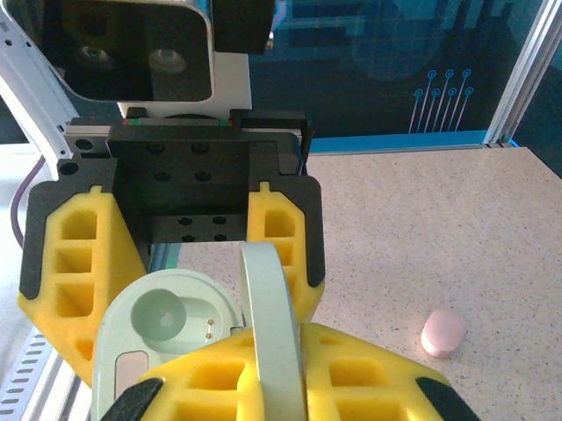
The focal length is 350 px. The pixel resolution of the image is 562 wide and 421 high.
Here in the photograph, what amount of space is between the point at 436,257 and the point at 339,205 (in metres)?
0.18

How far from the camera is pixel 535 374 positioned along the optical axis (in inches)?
15.31

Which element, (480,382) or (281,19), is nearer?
(480,382)

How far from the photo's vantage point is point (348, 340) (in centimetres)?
7.7

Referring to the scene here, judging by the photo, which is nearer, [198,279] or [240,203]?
[198,279]

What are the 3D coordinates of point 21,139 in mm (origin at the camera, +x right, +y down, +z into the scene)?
(-586, -167, 764)

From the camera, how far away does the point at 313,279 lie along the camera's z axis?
0.370ft

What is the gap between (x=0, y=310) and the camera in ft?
1.54

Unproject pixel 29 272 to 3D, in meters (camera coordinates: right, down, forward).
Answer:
(-0.076, 0.018, 0.102)

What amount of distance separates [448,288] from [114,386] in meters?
0.48

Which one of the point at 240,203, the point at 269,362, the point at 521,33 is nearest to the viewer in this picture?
the point at 269,362

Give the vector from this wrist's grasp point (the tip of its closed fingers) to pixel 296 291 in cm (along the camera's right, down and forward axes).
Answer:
(0.3, -1.0, 1.8)

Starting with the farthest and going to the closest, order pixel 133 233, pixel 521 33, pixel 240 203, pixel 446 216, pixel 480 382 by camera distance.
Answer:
pixel 521 33
pixel 446 216
pixel 480 382
pixel 240 203
pixel 133 233

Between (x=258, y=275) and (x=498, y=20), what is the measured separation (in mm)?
802

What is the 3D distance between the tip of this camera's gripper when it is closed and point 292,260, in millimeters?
29

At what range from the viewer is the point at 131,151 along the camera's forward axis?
12.4cm

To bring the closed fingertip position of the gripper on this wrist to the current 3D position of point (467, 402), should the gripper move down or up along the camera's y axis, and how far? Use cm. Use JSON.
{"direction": "down", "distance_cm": 17.0}

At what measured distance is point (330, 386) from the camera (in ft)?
0.20

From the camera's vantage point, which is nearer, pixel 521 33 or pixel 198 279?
pixel 198 279

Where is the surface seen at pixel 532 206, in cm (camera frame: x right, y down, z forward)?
(43.7, -1.3, 59.4)

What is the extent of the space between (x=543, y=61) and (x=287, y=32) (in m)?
0.51

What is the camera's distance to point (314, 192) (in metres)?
0.12

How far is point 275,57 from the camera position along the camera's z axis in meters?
0.67

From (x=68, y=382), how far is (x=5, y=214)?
0.38 meters

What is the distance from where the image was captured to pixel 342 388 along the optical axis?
59 mm

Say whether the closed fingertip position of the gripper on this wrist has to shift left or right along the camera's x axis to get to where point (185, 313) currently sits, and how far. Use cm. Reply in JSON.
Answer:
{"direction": "left", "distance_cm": 3.0}

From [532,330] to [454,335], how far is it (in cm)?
11.7
